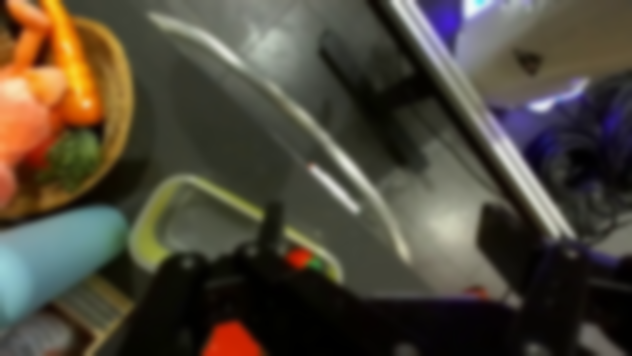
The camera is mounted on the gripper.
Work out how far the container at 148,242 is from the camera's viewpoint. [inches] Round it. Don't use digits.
Seventeen inches
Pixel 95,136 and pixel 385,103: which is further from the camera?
Pixel 385,103
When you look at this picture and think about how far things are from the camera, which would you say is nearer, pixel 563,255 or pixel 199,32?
Pixel 563,255
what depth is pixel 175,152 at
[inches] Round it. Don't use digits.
Eighteen inches
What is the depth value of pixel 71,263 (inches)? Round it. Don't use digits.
Thirteen inches
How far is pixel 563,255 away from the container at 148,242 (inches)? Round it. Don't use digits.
Sixteen inches
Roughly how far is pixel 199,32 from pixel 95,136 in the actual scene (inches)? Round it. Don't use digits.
Nine inches
